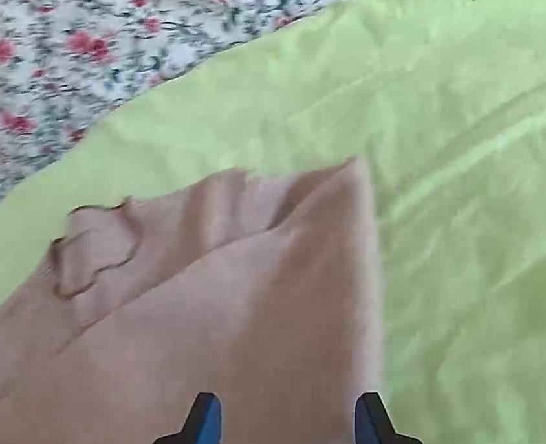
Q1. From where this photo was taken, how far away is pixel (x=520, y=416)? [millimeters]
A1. 112 mm

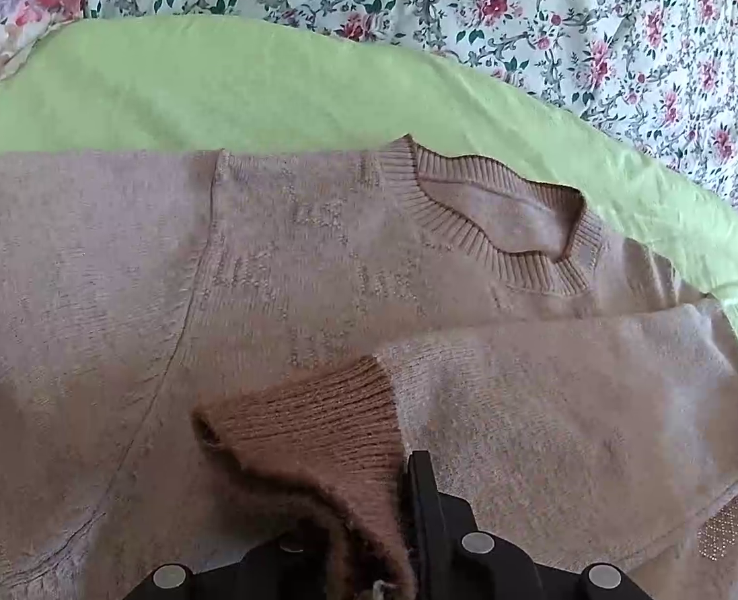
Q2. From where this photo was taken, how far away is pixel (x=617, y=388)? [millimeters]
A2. 199 mm

